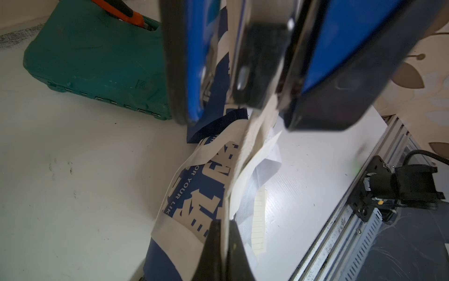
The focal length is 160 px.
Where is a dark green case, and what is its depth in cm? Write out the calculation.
Location: (95, 57)
Edge pixels: (94, 98), (116, 18)
Apparent span = √((116 − 94)² + (98 − 18)²) = 83 px
Actual span ≈ 15.0 cm
Depth = focal length × actual span / apparent span = 160 × 15.0 / 83 = 28.9 cm
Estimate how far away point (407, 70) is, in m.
0.500
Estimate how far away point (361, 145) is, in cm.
49.0
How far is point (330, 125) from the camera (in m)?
0.064
